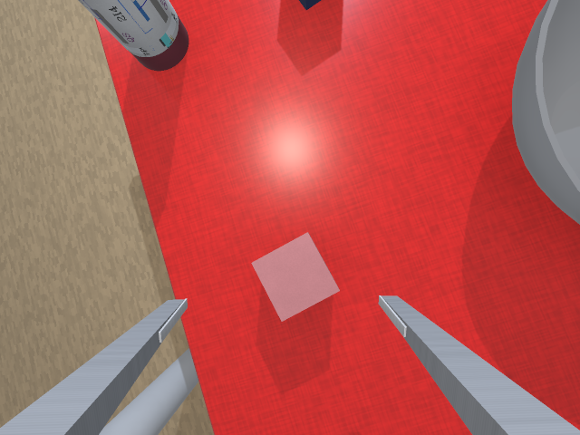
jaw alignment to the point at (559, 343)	right by 0.17 m, down by 0.05 m
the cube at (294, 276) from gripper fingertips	0.03 m
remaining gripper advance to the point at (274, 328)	0.06 m
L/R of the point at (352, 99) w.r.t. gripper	right
